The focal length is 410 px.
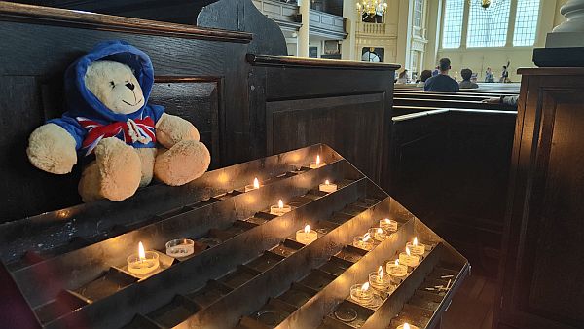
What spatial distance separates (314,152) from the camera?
55.6 inches

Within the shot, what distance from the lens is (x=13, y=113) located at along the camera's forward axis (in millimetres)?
872

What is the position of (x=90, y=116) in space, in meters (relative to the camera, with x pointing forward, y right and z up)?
(0.89, -0.44, 0.10)

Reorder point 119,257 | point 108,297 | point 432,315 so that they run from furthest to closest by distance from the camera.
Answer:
point 432,315, point 119,257, point 108,297

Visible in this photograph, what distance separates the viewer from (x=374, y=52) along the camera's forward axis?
53.5 feet

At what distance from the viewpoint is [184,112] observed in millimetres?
1245

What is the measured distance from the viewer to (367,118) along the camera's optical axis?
224cm

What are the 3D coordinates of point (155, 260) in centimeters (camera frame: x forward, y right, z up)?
(78, -26, -18)

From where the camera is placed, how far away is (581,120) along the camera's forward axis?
182cm

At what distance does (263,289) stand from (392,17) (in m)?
17.2

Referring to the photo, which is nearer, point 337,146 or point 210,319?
point 210,319

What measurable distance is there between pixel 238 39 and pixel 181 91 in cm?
28

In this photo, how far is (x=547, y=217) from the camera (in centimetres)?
201

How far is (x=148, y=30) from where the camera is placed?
1.09 m

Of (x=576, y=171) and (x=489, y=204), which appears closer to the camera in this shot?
(x=576, y=171)

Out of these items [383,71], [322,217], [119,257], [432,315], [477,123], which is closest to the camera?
[119,257]

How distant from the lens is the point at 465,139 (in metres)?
3.05

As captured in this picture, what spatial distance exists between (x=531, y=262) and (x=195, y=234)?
1892 mm

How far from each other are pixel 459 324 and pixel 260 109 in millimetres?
1703

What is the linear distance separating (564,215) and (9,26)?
225 centimetres

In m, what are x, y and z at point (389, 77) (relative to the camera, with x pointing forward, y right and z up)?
(2.37, 0.56, 0.50)

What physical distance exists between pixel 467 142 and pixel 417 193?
21.6 inches

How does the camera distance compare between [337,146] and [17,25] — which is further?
[337,146]
